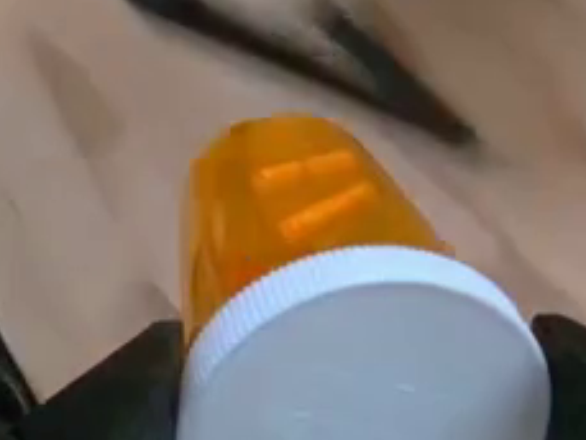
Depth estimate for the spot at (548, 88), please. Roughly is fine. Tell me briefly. Relative to the camera, the spot at (548, 88) sits at a depth of 314 millimetres.
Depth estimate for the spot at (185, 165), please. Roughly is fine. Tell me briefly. Relative to the camera, the spot at (185, 165) sits at a depth of 404 millimetres.
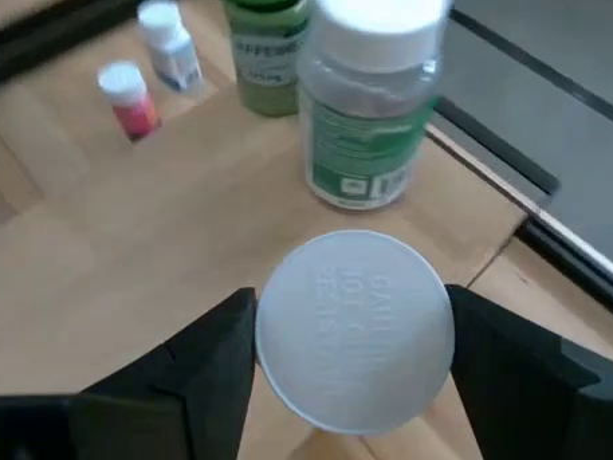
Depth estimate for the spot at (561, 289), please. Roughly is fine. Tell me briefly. Relative to the camera, the spot at (561, 289) sits at a depth of 379 millimetres.
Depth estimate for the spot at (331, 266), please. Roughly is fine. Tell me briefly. Relative to the camera, the spot at (331, 266) sits at a depth of 99 millimetres.
